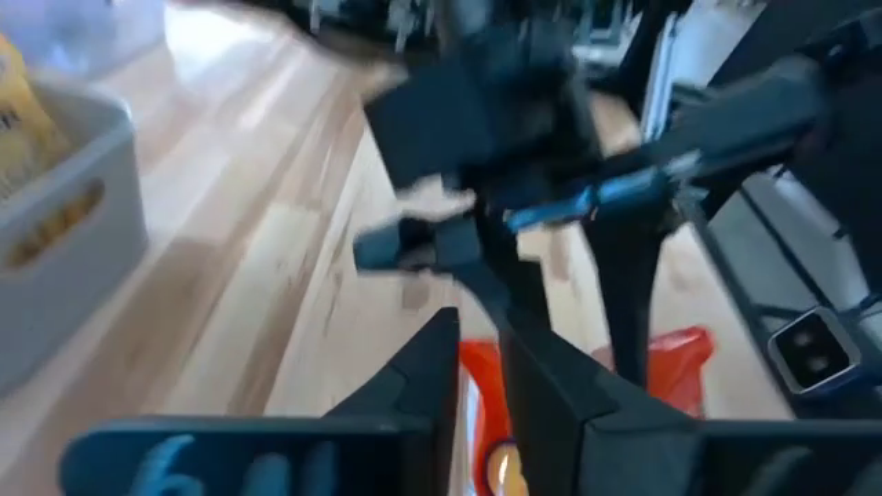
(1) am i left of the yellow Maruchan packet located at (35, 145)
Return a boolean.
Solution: false
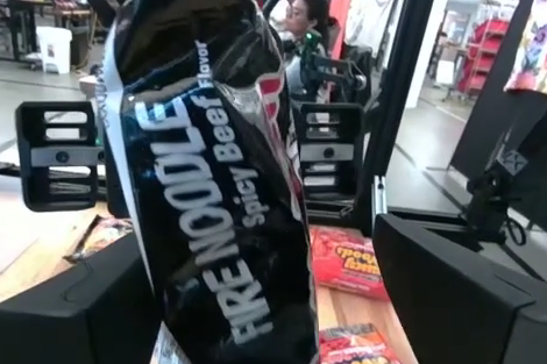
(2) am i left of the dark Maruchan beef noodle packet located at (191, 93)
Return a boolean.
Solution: false
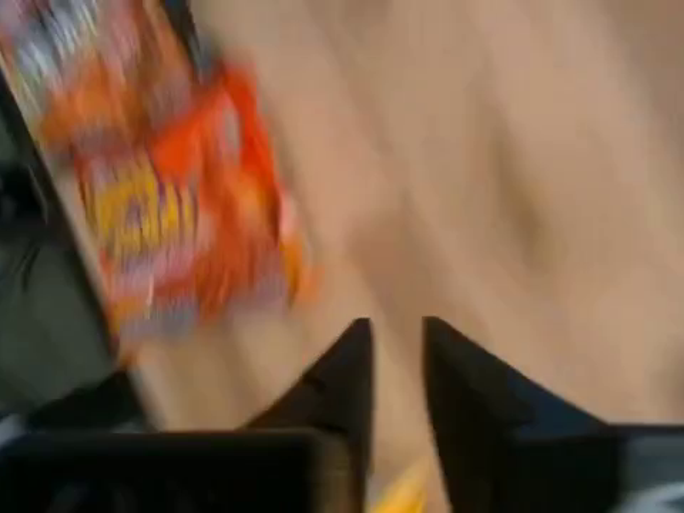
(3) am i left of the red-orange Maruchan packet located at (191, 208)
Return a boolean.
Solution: false
